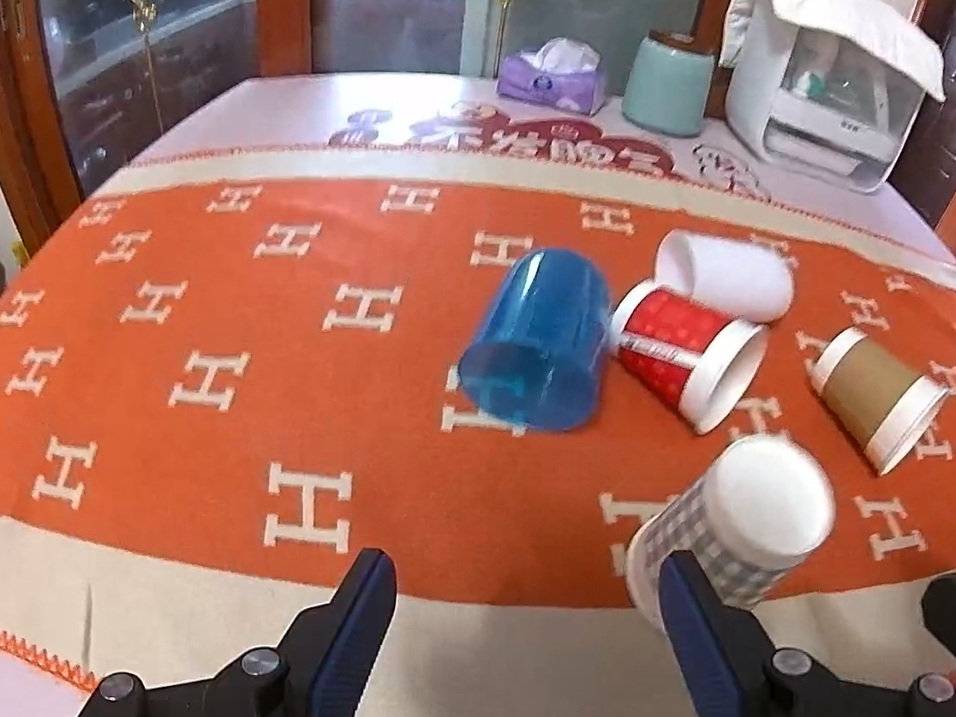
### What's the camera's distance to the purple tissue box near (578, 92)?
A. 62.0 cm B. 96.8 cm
A

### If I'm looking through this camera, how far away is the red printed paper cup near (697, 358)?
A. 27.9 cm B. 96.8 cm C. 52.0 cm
A

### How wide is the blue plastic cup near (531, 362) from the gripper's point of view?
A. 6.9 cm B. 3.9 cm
A

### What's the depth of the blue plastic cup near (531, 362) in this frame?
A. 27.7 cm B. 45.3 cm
A

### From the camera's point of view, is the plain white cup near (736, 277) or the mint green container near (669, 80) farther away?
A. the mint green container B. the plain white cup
A

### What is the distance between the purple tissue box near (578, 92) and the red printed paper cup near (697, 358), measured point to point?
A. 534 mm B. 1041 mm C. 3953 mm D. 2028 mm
A

